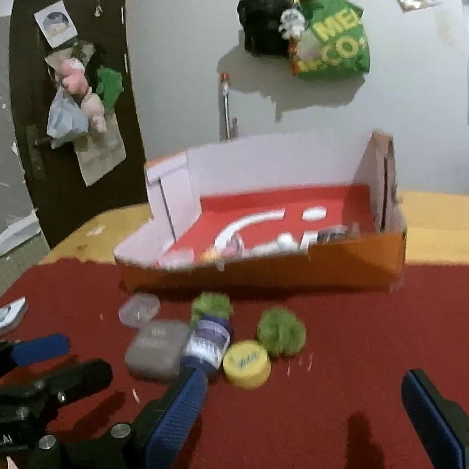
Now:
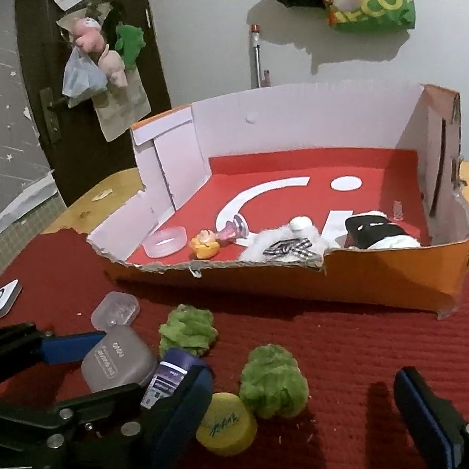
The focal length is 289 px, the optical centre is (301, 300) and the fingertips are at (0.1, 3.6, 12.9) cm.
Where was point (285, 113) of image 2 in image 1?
[263, 159]
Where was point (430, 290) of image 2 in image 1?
[380, 270]
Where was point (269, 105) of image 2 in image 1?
[247, 152]
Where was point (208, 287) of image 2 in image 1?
[219, 285]
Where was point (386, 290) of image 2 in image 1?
[350, 272]
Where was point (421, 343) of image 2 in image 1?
[379, 308]
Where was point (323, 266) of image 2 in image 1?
[308, 254]
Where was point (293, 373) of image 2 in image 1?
[295, 322]
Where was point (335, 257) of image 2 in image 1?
[315, 248]
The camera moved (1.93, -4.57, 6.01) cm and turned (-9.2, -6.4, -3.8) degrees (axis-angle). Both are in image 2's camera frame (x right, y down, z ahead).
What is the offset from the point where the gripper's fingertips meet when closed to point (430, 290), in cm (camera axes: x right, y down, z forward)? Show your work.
Match in image 1: (380, 270)
Lens distortion: large, but it mostly cancels out here
With the camera's turn undone = (380, 270) rotated by (9.2, 6.4, 3.8) degrees = (423, 227)
Parallax in y = 227 - 290 = -63 px
Pixels from centre = 227 - 300 = -73 px
Depth = (focal length * move down - pixels from centre * move ahead) / parallax = (289 * (-4.57) - (-73) * 6.01) / (-63) = (-1320.73 - (-438.73)) / (-63) = -882 / (-63) = 14.0 cm
Right of the camera: about 6.7 cm
Down from the camera: about -0.5 cm
From the fingertips = (right, down, depth) - fingertips = (6.7, -0.5, 14.0) - (0.1, 3.6, 12.9) = (6.6, -4.1, 1.1) cm
Would the fingertips close on that exact spot? no
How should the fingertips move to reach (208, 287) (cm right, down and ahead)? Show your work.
Match in image 1: (219, 285)
Lens distortion: small
With the camera's turn undone = (219, 285) rotated by (9.2, 6.4, 3.8) degrees = (254, 234)
Parallax in y = 234 - 287 = -53 px
Pixels from centre = 234 - 300 = -66 px
Depth = (focal length * move down - pixels from centre * move ahead) / parallax = (289 * (-4.57) - (-66) * 6.01) / (-53) = (-1320.73 - (-396.66)) / (-53) = -924.07 / (-53) = 17.4 cm
Right of the camera: about -5.8 cm
Down from the camera: about -0.8 cm
From the fingertips = (right, down, depth) - fingertips = (-5.8, -0.8, 17.4) - (0.1, 3.6, 12.9) = (-5.9, -4.4, 4.5) cm
Would the fingertips close on that exact spot? no
